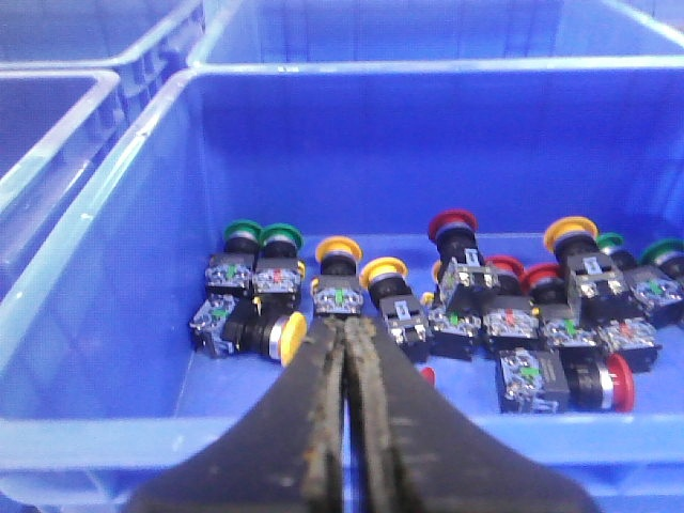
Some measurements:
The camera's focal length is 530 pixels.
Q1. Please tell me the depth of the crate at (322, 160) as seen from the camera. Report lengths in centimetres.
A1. Estimated at 44 cm.

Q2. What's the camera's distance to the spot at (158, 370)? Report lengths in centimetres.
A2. About 31 cm from the camera.

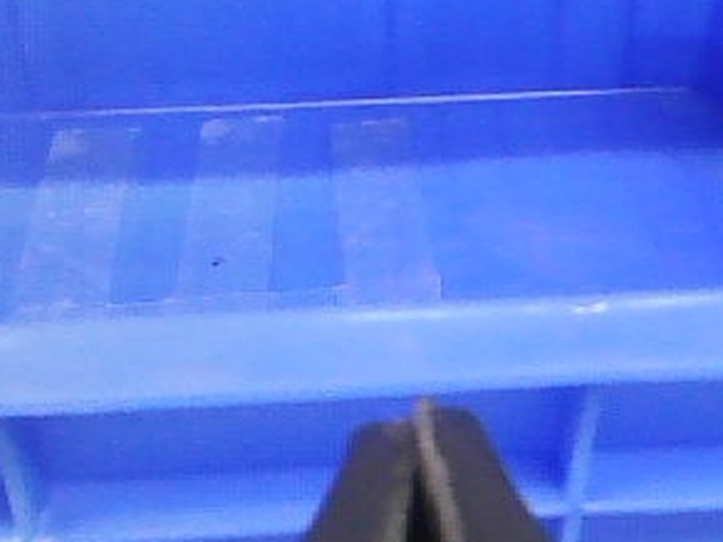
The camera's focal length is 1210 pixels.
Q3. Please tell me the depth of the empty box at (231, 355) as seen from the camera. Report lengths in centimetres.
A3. Estimated at 14 cm.

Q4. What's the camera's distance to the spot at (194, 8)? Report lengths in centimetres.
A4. About 43 cm from the camera.

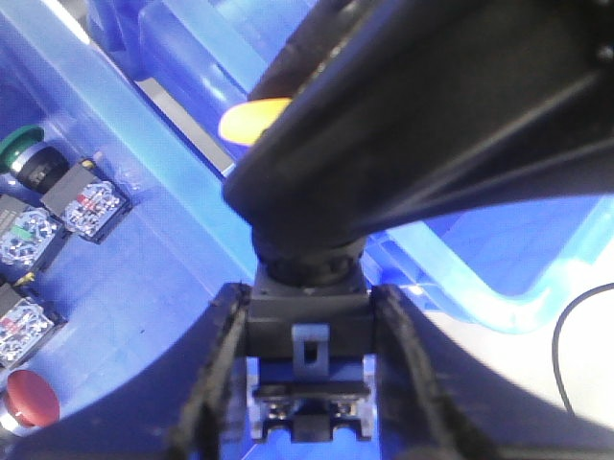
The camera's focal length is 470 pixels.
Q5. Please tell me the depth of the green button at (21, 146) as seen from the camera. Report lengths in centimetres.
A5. Estimated at 30 cm.

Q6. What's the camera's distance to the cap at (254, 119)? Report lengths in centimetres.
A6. About 12 cm from the camera.

